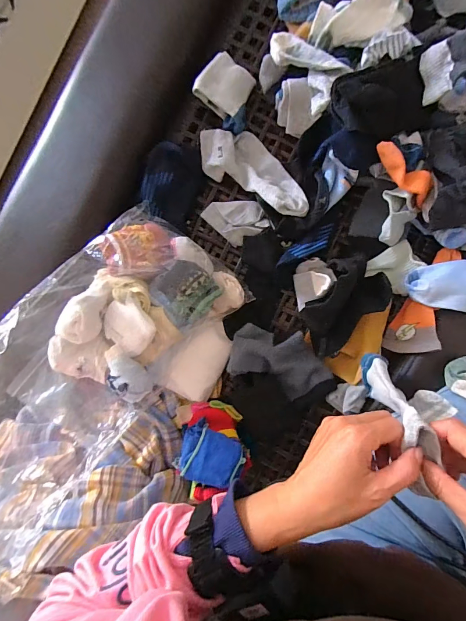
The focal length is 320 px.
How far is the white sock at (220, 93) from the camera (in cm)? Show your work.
Edge pixels: (196, 77), (245, 127)
Actual size ≈ 10.8 cm
Size in pixels = √((245 − 196)² + (127 − 77)²) = 70 px
Distance from the camera = focal length × actual size / size in pixels = 320 × 10.8 / 70 = 49.4 cm
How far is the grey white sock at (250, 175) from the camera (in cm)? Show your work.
Edge pixels: (200, 145), (308, 201)
Actual size ≈ 18.8 cm
Size in pixels = √((308 − 200)² + (201 − 145)²) = 122 px
Distance from the camera = focal length × actual size / size in pixels = 320 × 18.8 / 122 = 49.3 cm
